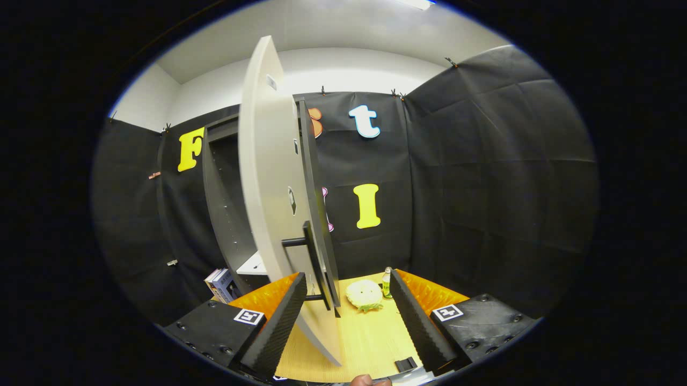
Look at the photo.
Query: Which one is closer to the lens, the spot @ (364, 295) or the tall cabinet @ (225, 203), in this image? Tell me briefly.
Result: The tall cabinet, by the look of it.
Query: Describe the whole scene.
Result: A wide, round view shows a gripper with orange parts over a light wooden surface, with a pale door with a black handle standing open in front of it. Black sheeting covers the walls, with large colourful letters on it, including a yellow F and a blue and white t. A pale round item with some green and a small green and yellow item sit on the surface beyond the gripper.
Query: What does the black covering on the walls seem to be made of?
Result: Black fabric or sheeting
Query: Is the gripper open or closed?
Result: The gripper is open.
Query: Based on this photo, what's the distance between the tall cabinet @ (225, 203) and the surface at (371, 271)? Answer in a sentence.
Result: My estimate is 106.0 cm.
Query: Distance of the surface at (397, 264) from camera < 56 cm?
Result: No
